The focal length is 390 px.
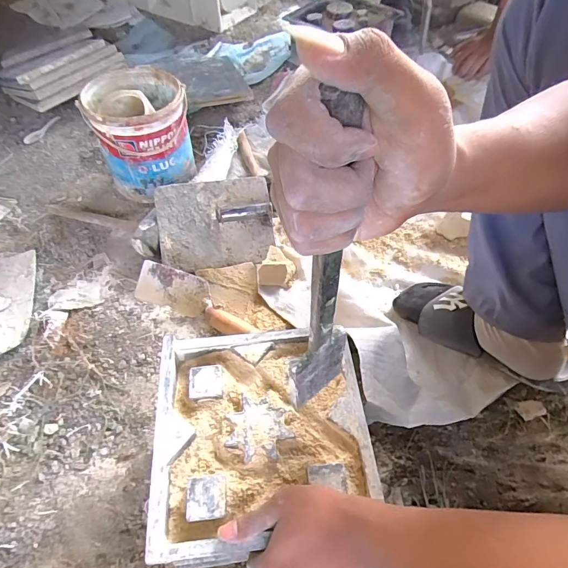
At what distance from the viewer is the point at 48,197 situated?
832 millimetres

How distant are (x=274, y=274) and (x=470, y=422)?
36.6 cm

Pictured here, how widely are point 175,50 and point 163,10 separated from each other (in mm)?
159

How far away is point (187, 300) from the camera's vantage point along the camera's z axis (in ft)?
2.117

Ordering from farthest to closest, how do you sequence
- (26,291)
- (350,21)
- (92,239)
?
(350,21)
(92,239)
(26,291)

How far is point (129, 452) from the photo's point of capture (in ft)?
1.729

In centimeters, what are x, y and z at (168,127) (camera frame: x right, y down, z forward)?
(-20.8, -28.2, 70.8)

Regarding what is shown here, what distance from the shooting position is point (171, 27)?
1218mm

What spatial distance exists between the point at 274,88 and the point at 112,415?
876 millimetres

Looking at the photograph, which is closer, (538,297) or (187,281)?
(538,297)

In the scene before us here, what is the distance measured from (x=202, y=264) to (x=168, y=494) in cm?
40.0

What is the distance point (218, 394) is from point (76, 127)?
84.6 cm

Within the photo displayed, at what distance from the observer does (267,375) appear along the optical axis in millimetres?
463

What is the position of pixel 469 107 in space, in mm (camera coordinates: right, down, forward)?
(471, -448, 989)

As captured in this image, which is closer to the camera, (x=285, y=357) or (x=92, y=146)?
(x=285, y=357)

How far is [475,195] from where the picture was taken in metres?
0.254

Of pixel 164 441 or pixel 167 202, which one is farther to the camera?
pixel 167 202

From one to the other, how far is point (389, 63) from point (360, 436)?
1.201 feet

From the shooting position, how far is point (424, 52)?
1.110 metres

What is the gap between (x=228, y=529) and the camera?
1.148 feet

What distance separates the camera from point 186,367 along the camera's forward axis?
0.490 metres

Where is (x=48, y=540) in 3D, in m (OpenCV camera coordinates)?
(-0.289, 0.315, 0.471)

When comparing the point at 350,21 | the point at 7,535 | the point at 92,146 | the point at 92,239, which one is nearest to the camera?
the point at 7,535
